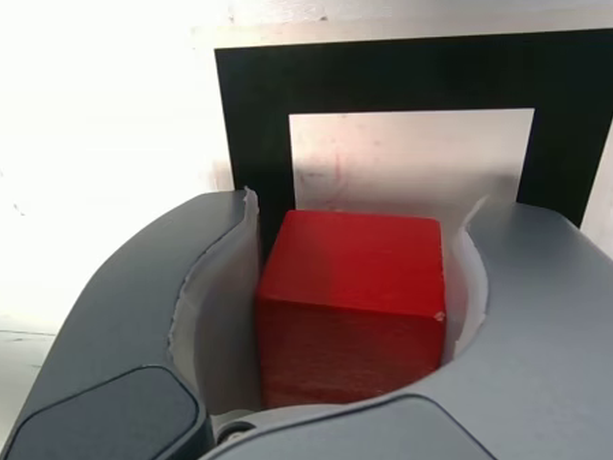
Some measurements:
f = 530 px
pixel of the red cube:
(355,303)
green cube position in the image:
Green cube not visible.
